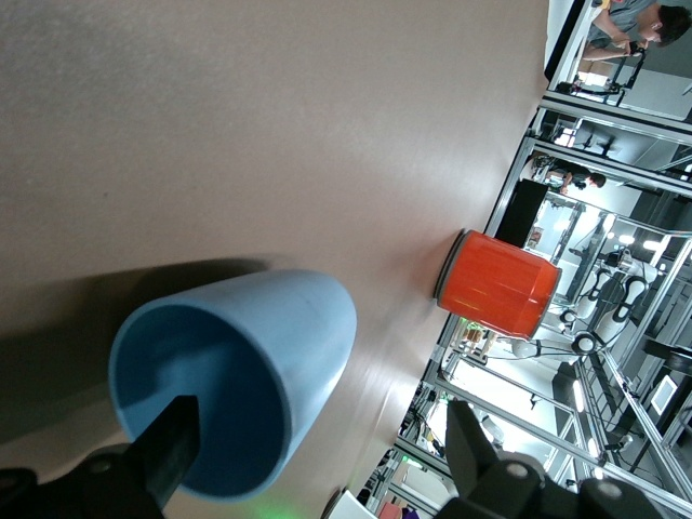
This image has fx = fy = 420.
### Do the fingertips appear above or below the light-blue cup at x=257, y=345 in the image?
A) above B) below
B

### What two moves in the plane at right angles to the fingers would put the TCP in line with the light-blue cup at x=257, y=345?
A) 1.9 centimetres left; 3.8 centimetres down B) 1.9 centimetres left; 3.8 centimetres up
B

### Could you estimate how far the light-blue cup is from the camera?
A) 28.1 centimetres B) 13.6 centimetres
B

